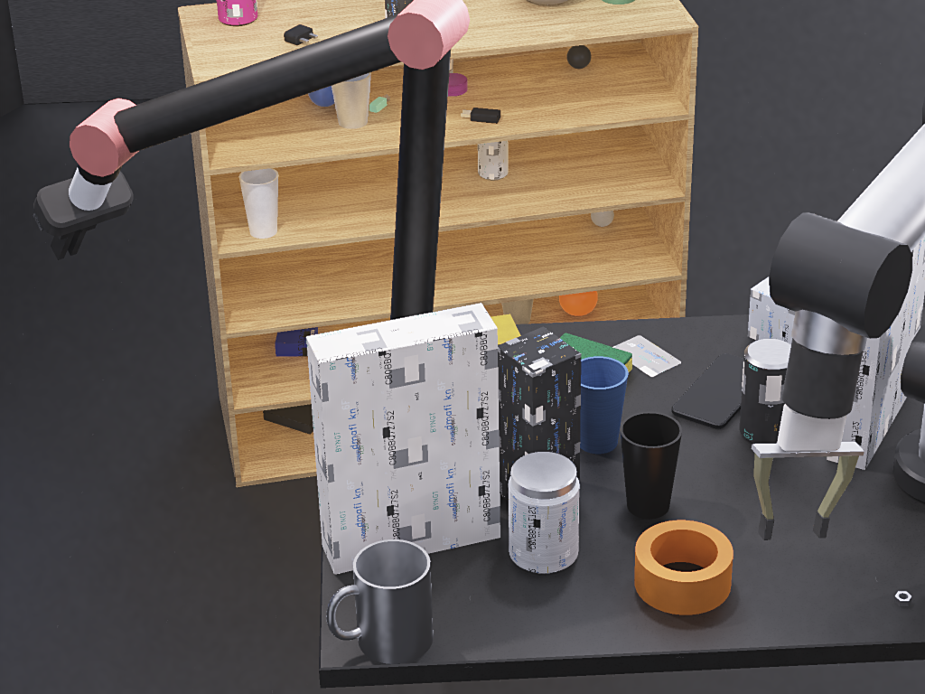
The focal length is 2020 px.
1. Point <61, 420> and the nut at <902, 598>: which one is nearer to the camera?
The nut at <902, 598>
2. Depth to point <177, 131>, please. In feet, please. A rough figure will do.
7 feet
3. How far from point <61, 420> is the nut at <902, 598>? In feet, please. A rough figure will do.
6 feet
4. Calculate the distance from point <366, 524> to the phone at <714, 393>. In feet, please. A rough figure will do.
2 feet
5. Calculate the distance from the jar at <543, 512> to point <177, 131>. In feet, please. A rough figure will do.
2 feet
